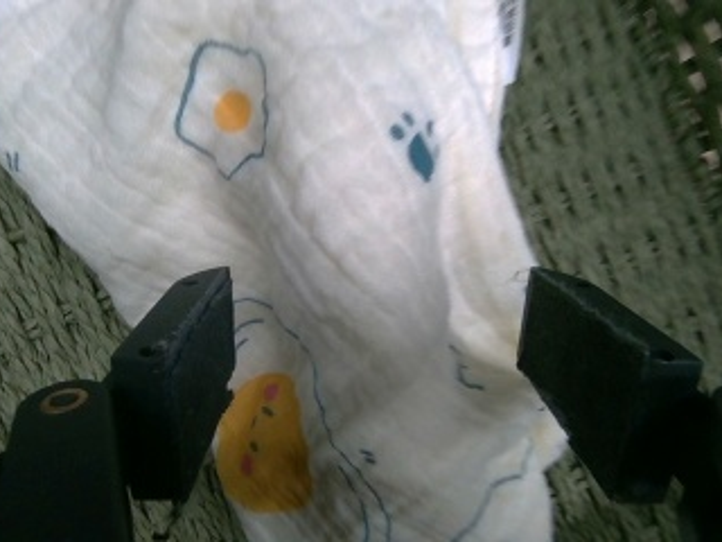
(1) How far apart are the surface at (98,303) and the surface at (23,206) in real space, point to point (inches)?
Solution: 1.3 in
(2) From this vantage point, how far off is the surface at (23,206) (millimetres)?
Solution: 128 mm
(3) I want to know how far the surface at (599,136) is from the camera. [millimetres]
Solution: 160 mm
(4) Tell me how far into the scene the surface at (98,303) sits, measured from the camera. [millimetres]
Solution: 131 mm
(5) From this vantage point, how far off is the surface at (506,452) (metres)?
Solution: 0.104 m
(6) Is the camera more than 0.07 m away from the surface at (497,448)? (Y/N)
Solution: Y
